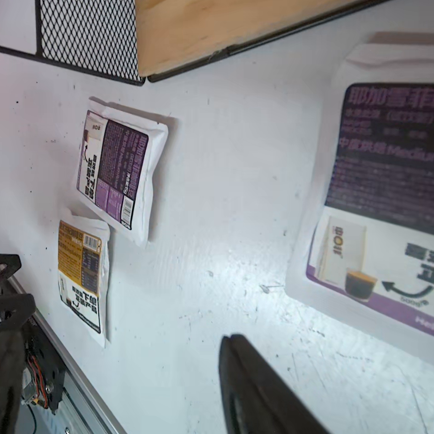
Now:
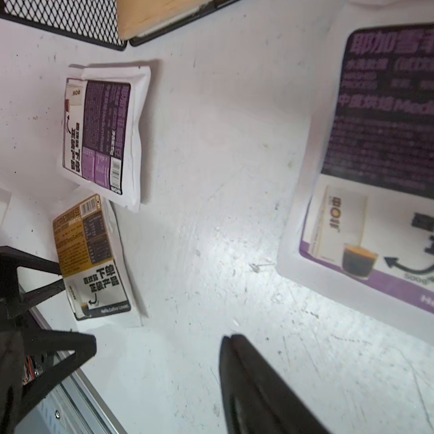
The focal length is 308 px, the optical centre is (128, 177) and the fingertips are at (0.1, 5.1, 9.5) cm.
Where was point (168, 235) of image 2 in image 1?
[182, 256]
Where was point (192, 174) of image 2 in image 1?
[205, 201]
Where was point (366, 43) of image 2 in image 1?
[361, 95]
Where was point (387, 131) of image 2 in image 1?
[381, 171]
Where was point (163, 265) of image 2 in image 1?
[177, 285]
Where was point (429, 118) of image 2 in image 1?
[417, 162]
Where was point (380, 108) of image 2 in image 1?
[375, 151]
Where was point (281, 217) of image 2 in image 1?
[289, 242]
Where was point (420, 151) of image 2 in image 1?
[410, 190]
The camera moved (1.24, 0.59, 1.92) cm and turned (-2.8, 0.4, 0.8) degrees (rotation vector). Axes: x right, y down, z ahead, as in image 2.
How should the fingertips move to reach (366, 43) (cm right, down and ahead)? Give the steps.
In image 1: (361, 95)
Lens distortion: small
Corrected for the turn = (361, 95) rotated by (2.8, -0.4, -0.8) degrees = (360, 76)
Parallax in y = 76 − 43 = 33 px
Pixels from centre = 76 − 177 = -101 px
Depth = (focal length × move down − pixels from centre × move ahead) / parallax = (308 × 0.59 − (-101) × 1.92) / 33 = (181.72 − (-193.92)) / 33 = 375.64 / 33 = 11.4 cm
Right of the camera ≈ 8.9 cm
Down from the camera ≈ -4.7 cm
From the fingertips = (right, down, depth) − fingertips = (8.9, -4.7, 11.4) − (0.1, 5.1, 9.5) = (8.8, -9.8, 1.9) cm
If I closed now, would that point be between the fingertips? no
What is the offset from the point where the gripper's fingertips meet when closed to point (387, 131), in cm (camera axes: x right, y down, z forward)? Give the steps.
In image 1: (381, 171)
Lens distortion: small, but non-square pixels can throw off triangulation
Depth ≈ 12.0 cm
Right of the camera = (x − centre x) × depth / focal length = (387 − 128) × 12.0 / 308 = 10.1 cm
Down from the camera = (y − centre y) × depth / focal length = (131 − 177) × 12.0 / 308 = -1.8 cm
From the fingertips = (right, down, depth) − fingertips = (10.1, -1.8, 12.0) − (0.1, 5.1, 9.5) = (10.0, -6.9, 2.5) cm
If I closed now, would that point be between the fingertips? no
